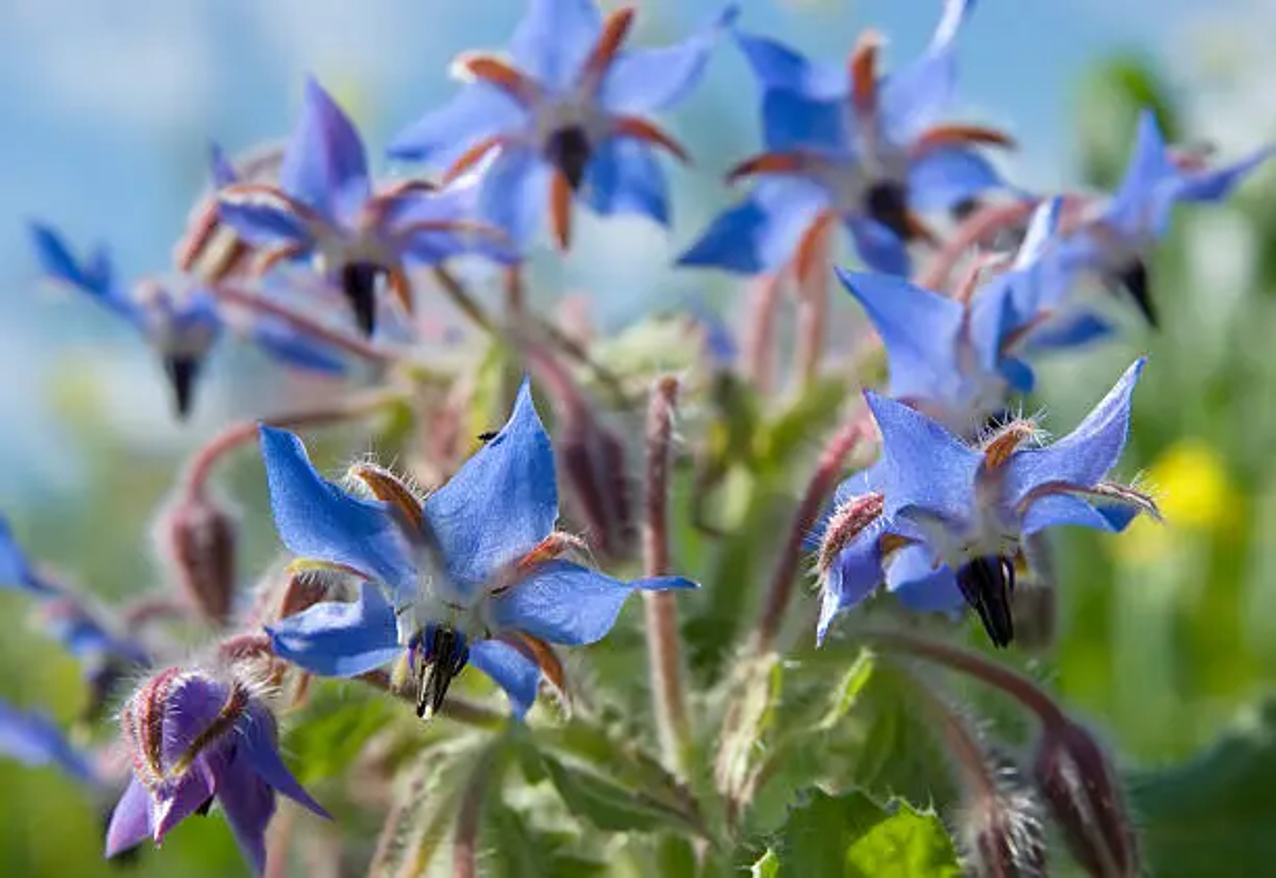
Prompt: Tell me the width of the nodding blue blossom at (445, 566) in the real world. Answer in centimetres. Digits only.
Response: 2.3

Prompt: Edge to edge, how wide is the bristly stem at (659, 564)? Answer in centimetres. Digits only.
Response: 0.2

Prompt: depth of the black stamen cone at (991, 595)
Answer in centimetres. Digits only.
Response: 15.8

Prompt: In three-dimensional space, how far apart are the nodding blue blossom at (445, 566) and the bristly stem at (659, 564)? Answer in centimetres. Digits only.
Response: 2.3

